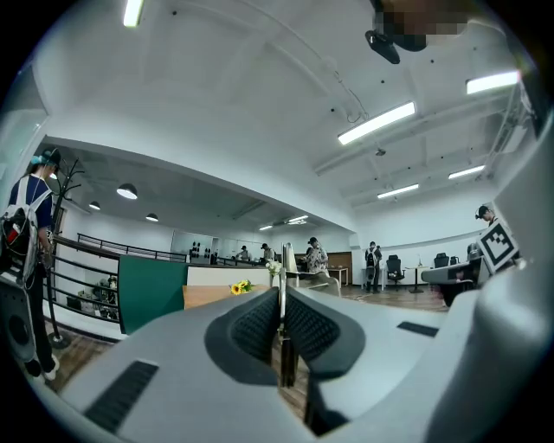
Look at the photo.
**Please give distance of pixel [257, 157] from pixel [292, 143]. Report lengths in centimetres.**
approximately 114.0 centimetres

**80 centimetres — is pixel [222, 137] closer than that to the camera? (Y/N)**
N

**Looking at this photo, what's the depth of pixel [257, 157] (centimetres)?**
approximately 219.1 centimetres

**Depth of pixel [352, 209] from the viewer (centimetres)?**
approximately 475.5 centimetres

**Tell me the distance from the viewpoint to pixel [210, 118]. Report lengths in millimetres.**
approximately 1684 millimetres

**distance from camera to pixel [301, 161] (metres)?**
approximately 3.064 metres

